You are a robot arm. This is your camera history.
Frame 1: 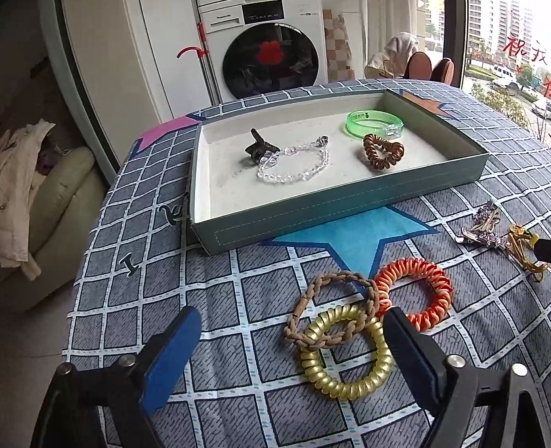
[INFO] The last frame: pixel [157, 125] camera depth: 0.904 metres.
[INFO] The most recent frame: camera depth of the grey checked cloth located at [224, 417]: 0.106 metres.
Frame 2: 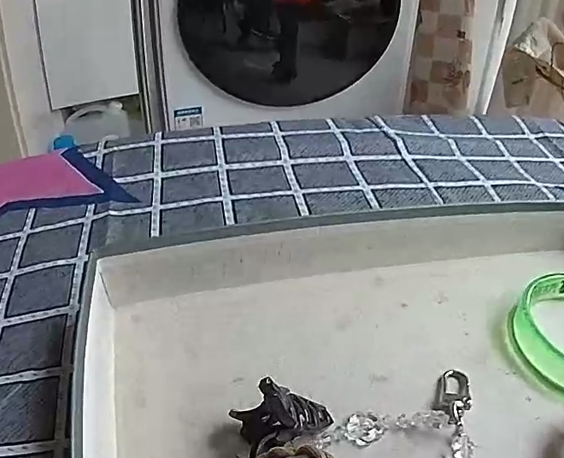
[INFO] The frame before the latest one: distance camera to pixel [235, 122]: 0.323 metres.
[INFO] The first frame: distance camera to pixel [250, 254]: 0.185 metres.
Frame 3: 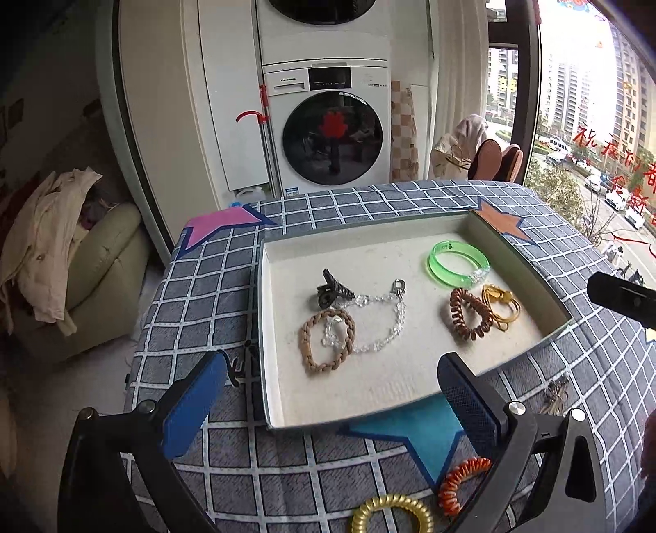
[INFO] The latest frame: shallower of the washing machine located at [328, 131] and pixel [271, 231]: Pixel [271, 231].
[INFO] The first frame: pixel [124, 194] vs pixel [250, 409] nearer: Pixel [250, 409].
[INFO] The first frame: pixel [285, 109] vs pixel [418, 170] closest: Pixel [418, 170].
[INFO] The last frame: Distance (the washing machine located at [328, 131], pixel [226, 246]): 0.975 metres.
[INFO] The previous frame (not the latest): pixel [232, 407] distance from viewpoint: 0.196 metres.
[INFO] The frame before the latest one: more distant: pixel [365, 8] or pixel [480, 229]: Pixel [365, 8].
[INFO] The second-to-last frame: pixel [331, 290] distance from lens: 0.248 metres.
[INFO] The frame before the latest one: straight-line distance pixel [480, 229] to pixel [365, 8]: 1.024 metres.
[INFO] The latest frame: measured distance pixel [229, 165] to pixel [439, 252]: 1.144 metres.
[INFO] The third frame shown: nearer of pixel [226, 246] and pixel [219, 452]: Pixel [219, 452].
